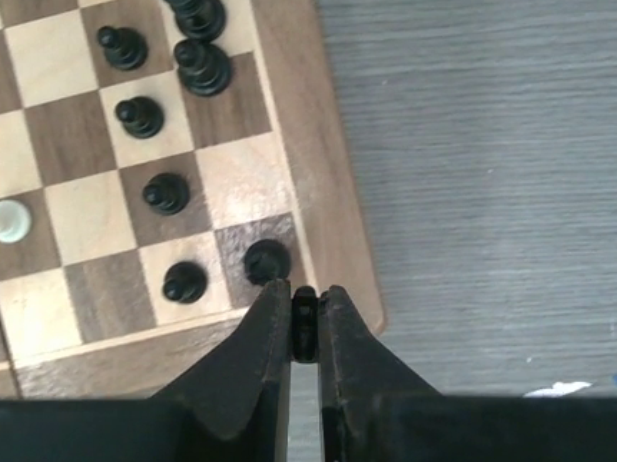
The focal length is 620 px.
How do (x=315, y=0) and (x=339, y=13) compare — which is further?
(x=339, y=13)

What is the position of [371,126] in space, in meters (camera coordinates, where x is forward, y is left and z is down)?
(0.252, -0.026, -0.043)

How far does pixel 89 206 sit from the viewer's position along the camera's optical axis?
0.765ft

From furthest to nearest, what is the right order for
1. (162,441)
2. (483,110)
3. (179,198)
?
(483,110), (179,198), (162,441)

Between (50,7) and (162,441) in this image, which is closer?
(162,441)

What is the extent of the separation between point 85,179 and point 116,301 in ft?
0.155

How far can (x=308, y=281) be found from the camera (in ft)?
0.760

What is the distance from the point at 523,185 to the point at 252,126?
11.2 cm

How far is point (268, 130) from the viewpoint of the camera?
229mm

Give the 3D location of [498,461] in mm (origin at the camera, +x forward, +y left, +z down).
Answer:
(31, -10, 12)

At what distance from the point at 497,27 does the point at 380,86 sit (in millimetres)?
53

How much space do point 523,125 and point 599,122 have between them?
0.100 ft

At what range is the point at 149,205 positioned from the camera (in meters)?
0.228

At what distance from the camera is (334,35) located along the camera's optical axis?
250 mm

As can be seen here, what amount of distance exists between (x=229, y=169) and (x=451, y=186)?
9.0 cm

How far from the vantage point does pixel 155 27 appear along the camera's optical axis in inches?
8.99

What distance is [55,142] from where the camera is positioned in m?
0.232

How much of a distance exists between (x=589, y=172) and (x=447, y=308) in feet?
0.261

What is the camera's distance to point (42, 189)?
233mm

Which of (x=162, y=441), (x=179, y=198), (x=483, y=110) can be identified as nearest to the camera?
(x=162, y=441)

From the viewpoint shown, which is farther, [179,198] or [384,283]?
[384,283]

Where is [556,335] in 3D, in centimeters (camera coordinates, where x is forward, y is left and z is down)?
(25.4, -10.2, 4.3)

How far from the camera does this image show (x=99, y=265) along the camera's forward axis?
23.4 cm
